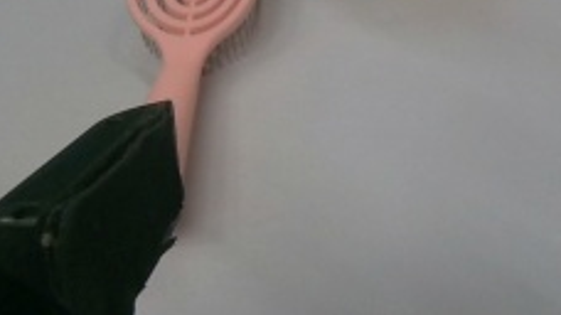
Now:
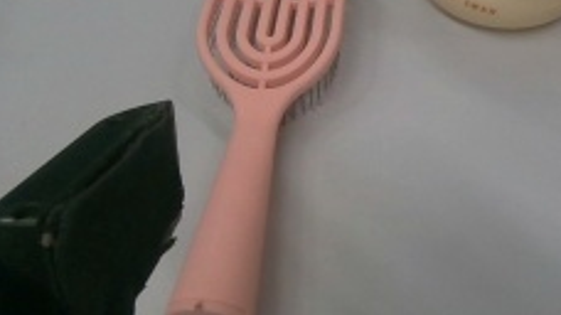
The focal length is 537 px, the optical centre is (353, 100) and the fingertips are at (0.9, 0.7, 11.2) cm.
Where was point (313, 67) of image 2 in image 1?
[233, 14]
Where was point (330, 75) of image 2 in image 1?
[253, 28]
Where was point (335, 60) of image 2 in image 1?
[255, 11]
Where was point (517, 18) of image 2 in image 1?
out of view
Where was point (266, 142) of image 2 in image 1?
[190, 78]
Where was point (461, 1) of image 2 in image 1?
out of view
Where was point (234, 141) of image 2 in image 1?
[160, 80]
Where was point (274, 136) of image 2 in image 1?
[198, 73]
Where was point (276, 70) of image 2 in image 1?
[200, 19]
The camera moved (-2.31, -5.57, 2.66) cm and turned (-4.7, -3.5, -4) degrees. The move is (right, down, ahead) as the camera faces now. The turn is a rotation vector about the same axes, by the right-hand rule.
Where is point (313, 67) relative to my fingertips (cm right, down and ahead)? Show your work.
Match in image 1: (233, 14)
Lens distortion: small
Corrected for the turn = (233, 14) rotated by (4.7, 3.5, 4) degrees = (273, -38)
Shift in y = -38 - 67 = -105 px
Pixels from centre = -38 - 100 = -138 px
Depth = (focal length × move down - pixels from centre × move ahead) / shift = (537 × (-5.57) - (-138) × 2.66) / (-105) = (-2991.09 - (-367.08)) / (-105) = -2624.01 / (-105) = 25.0 cm
Right of the camera = (x - centre x) × depth / focal length = (313 - 353) × 25.0 / 537 = -1.9 cm
Down from the camera = (y - centre y) × depth / focal length = (67 - 100) × 25.0 / 537 = -1.5 cm
Offset = (right, down, depth) - fingertips = (-1.9, -1.5, 25.0) - (0.9, 0.7, 11.2) = (-2.8, -2.2, 13.8) cm
Between the fingers? no
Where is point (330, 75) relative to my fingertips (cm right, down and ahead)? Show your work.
Match in image 1: (253, 28)
Lens distortion: small
Corrected for the turn = (253, 28) rotated by (4.7, 3.5, 4) degrees = (292, -22)
Shift in y = -22 - 75 = -97 px
Pixels from centre = -22 - 100 = -122 px
Depth = (focal length × move down - pixels from centre × move ahead) / shift = (537 × (-5.57) - (-122) × 2.66) / (-97) = (-2991.09 - (-324.52)) / (-97) = -2666.57 / (-97) = 27.5 cm
Right of the camera = (x - centre x) × depth / focal length = (330 - 353) × 27.5 / 537 = -1.2 cm
Down from the camera = (y - centre y) × depth / focal length = (75 - 100) × 27.5 / 537 = -1.3 cm
Offset = (right, down, depth) - fingertips = (-1.2, -1.3, 27.5) - (0.9, 0.7, 11.2) = (-2.1, -2.0, 16.3) cm
Between the fingers? no
